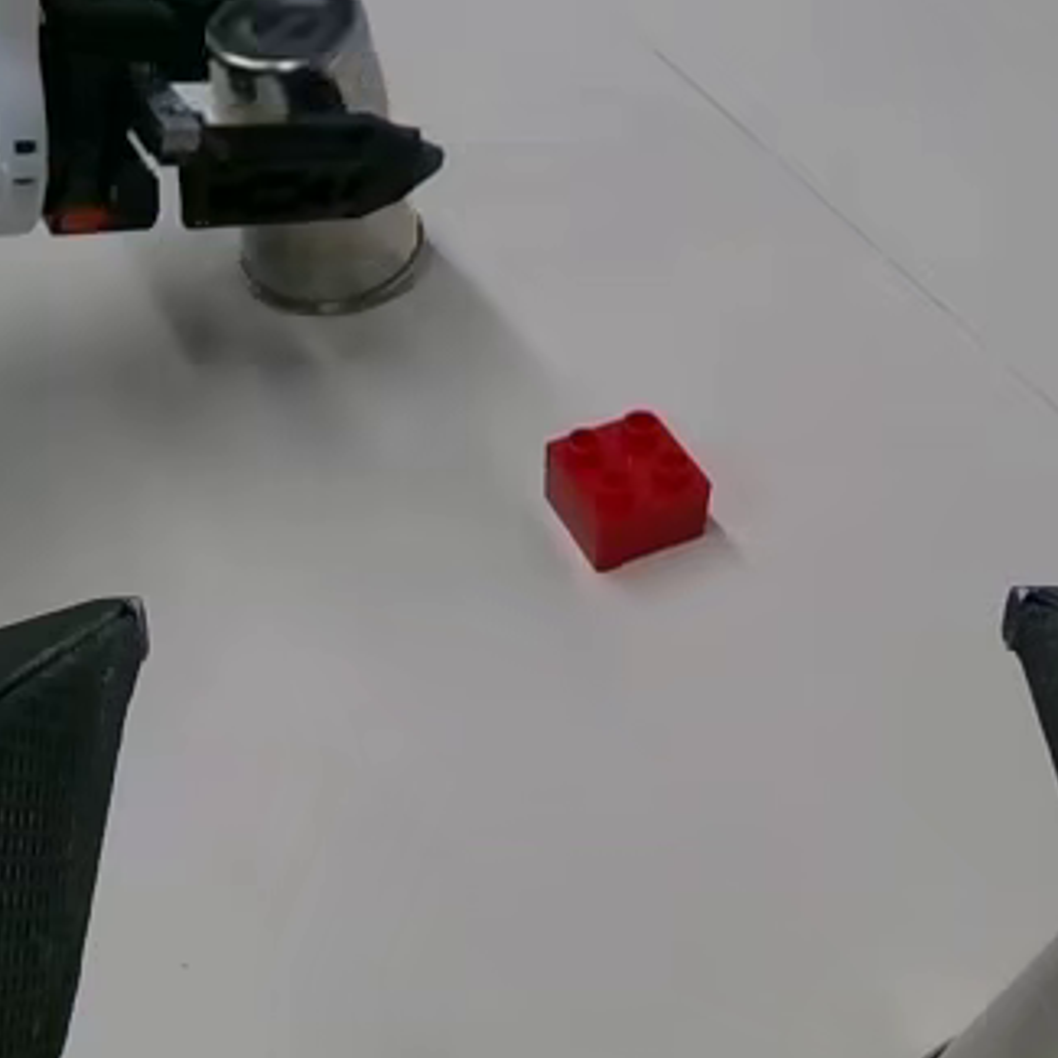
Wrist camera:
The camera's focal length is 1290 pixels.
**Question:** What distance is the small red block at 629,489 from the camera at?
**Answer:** approx. 30.7 centimeters

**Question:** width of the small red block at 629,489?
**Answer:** approx. 3.6 centimeters

